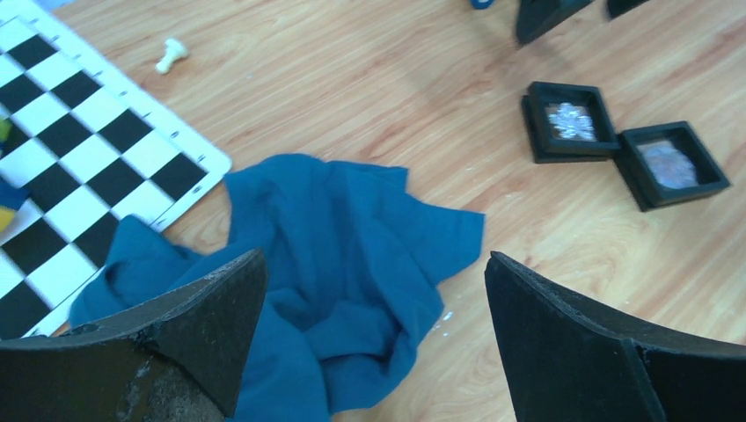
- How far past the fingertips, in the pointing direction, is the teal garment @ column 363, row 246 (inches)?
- About 2.5 inches
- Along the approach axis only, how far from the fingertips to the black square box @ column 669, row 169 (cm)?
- About 15.2 centimeters
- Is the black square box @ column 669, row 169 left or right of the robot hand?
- Right
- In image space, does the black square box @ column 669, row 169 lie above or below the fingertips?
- Above
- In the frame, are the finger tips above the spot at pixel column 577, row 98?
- No
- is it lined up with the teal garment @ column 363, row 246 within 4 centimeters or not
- No
